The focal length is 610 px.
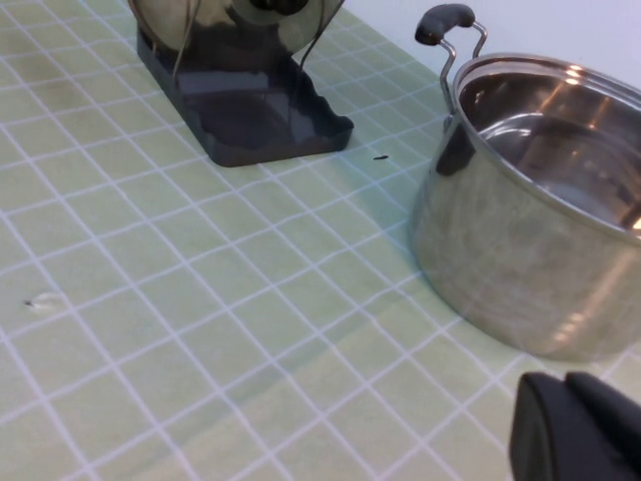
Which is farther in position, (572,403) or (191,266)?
(191,266)

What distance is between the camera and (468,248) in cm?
43.1

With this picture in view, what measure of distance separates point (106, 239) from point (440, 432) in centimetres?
26.0

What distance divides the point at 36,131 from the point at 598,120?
18.21 inches

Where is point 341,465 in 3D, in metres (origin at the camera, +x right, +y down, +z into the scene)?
(0.013, 0.123, 0.354)

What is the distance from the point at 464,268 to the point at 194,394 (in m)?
0.209

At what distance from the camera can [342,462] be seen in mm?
356

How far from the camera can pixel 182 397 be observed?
35.9 centimetres

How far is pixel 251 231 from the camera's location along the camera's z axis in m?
0.471

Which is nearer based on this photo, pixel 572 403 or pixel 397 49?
pixel 572 403

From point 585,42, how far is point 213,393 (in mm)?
511

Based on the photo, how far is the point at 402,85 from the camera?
0.702 m

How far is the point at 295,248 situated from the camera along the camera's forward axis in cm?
47.2

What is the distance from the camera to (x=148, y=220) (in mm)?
451

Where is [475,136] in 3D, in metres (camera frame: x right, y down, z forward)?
(0.103, -0.077, 0.400)

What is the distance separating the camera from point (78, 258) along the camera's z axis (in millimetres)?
411

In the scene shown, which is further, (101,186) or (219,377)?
(101,186)
